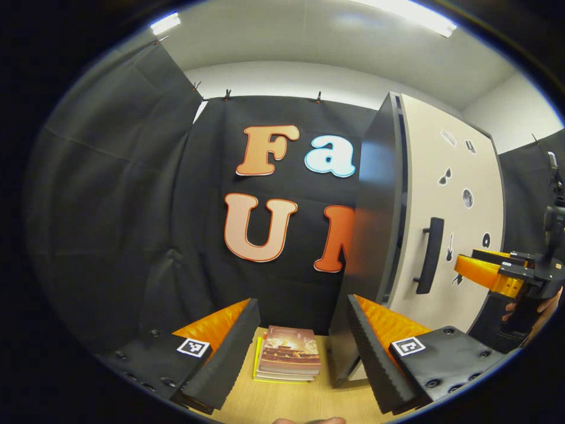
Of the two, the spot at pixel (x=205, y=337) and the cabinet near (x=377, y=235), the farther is the cabinet near (x=377, y=235).
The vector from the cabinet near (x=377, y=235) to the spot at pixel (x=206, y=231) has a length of 70.0 centimeters.
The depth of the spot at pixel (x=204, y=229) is 79.4 centimeters.
